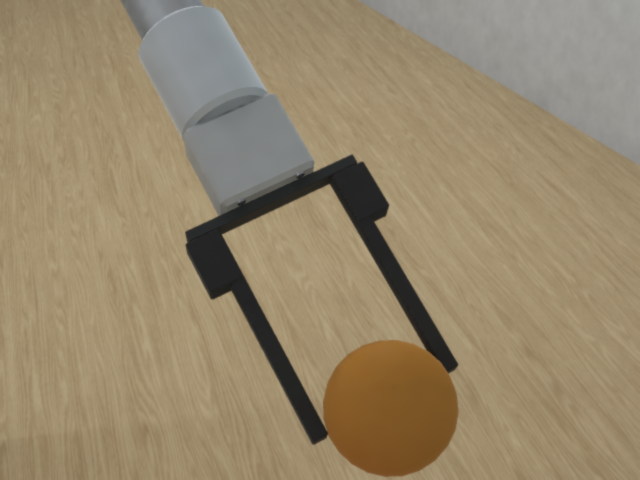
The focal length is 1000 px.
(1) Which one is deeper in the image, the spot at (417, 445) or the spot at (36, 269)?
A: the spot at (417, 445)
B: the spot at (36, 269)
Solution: B
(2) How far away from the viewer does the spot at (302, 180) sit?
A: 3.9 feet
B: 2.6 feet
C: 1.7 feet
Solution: C
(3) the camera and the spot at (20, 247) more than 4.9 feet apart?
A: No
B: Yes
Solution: B
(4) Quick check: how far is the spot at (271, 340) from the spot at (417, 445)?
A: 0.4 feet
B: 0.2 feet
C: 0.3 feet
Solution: C
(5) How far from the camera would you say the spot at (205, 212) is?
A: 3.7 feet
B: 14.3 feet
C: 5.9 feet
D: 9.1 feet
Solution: D
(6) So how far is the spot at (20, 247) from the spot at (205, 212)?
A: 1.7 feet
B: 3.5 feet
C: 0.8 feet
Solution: A
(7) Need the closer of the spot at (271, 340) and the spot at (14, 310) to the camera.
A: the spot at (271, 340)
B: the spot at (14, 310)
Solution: A
